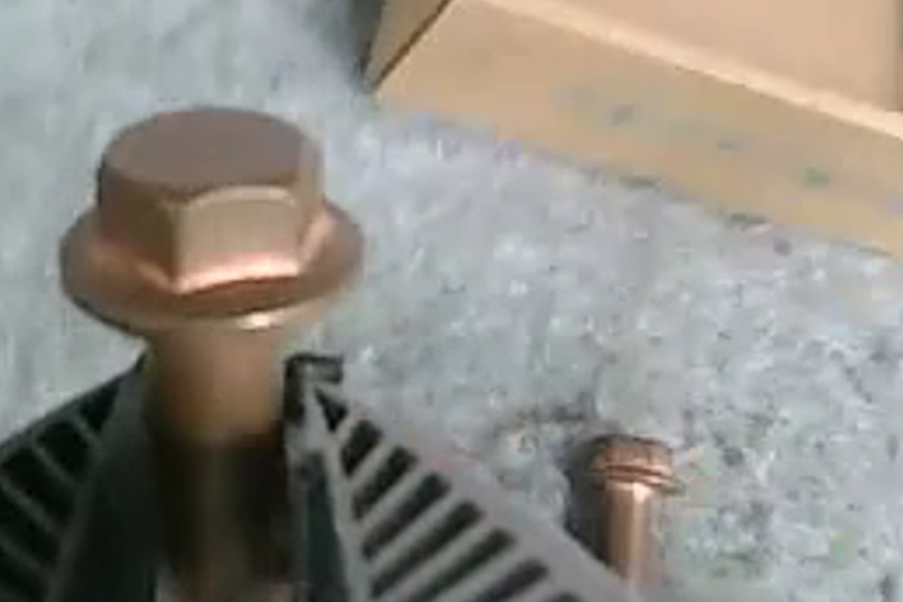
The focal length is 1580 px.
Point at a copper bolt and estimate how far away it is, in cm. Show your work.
Pixel: (631, 467)
Endpoints: (629, 437), (651, 582)
Apparent size = √((651 - 629)² + (582 - 437)²) = 147 px
True size ≈ 2.7 cm
Distance = focal length · true size / apparent size = 1580 · 2.7 / 147 = 29.0 cm
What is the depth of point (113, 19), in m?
0.318
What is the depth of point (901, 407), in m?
0.329
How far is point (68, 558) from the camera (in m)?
0.108
